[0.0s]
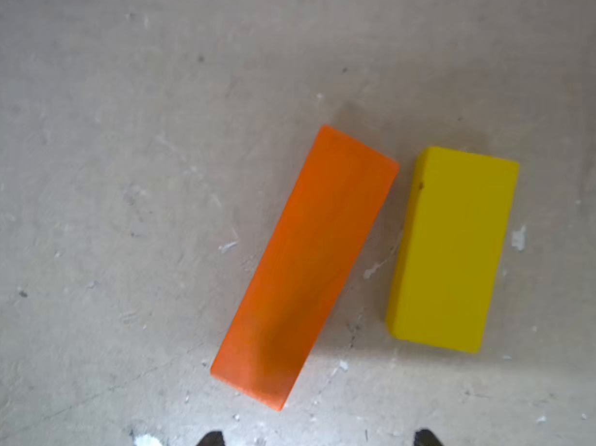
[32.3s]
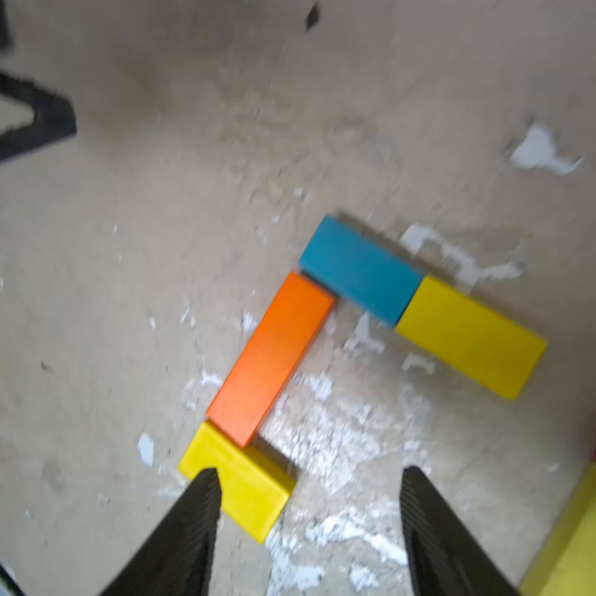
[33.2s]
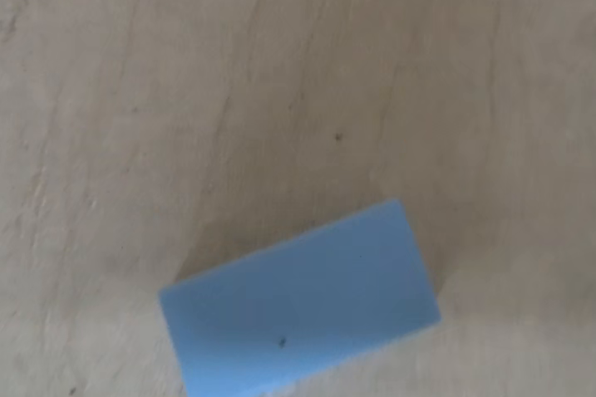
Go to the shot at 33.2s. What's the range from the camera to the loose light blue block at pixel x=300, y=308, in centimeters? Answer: By my estimate, the loose light blue block at pixel x=300, y=308 is 12.9 cm from the camera.
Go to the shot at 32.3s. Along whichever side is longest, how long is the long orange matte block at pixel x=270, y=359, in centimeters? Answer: The real-world length of the long orange matte block at pixel x=270, y=359 comes to approximately 9.1 cm.
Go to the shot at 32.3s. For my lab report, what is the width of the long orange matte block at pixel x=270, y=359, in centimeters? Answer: The long orange matte block at pixel x=270, y=359 has a width of 2.9 cm.
